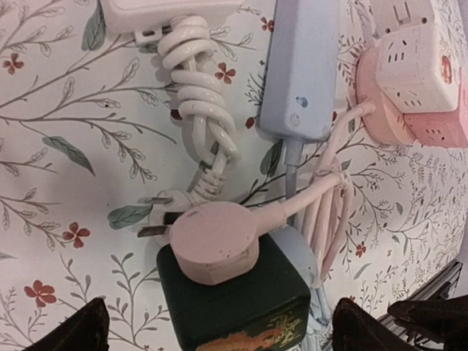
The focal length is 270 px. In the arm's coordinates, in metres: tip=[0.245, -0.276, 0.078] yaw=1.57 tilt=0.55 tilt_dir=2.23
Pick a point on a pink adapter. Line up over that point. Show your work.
Pink adapter: at (449, 129)
Spot straight below the gripper: (221, 319)
Offset right in the picture ≈ 0.219 m
Offset up in the picture ≈ 0.086 m
Picture right, in the arm's axes = (cos(yaw), sin(yaw)) = (cos(1.57), sin(1.57)) = (0.001, 1.000)
Picture up, in the arm's axes = (-sin(yaw), cos(yaw)) = (-1.000, 0.001)
Move = offset right × picture right + offset up × picture up = 0.219 × (0.001, 1.000) + 0.086 × (-1.000, 0.001) = (-0.086, 0.219) m
New position = tip + move = (0.245, -0.276) + (-0.086, 0.219) = (0.159, -0.057) m
Length of the move = √((-0.086)² + 0.219²) = 0.235 m
Lined up to begin with (within 0.02 m)? 0.235 ≥ 0.02, so no
